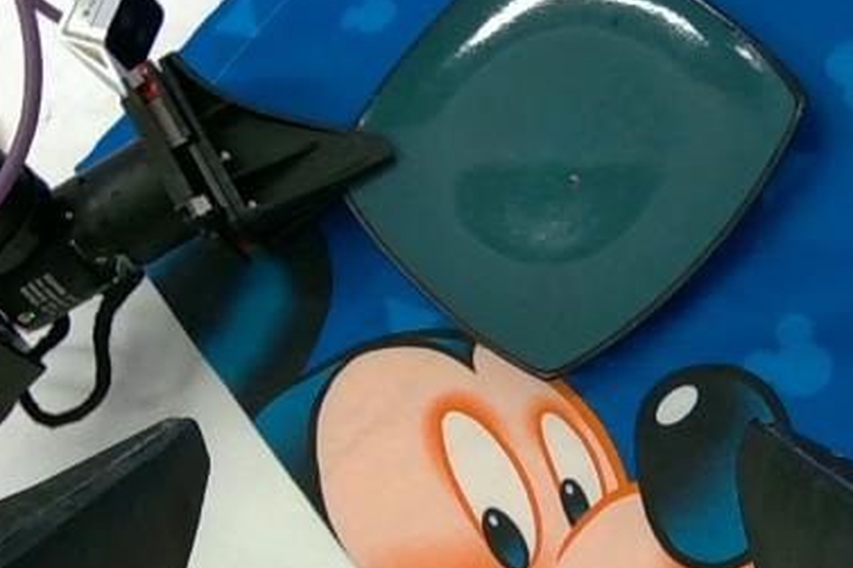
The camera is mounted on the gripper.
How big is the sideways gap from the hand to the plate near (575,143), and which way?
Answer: Right 51mm
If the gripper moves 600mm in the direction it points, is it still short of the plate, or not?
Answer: No
